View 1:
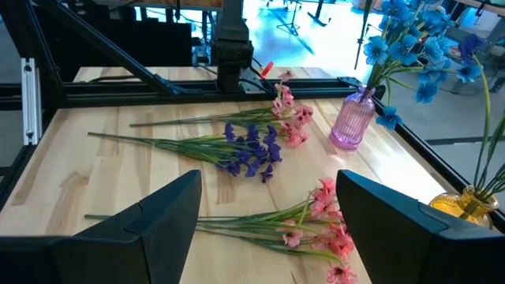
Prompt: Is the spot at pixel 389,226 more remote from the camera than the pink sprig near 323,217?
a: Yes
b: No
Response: b

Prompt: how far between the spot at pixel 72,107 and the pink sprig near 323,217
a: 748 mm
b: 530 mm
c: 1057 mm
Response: b

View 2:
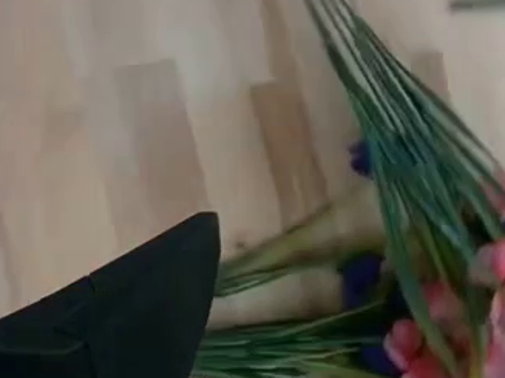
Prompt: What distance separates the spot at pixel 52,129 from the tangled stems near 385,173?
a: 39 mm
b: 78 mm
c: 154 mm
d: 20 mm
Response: c

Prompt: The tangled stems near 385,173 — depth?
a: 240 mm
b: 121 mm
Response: a

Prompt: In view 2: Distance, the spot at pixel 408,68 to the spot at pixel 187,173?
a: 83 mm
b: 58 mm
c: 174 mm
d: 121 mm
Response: d

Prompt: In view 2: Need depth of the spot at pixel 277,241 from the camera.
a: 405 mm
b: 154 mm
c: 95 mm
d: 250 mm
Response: d

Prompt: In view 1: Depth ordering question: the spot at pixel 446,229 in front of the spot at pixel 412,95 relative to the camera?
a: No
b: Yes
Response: b

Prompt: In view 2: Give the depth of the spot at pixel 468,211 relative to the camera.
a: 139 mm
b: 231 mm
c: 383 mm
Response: b

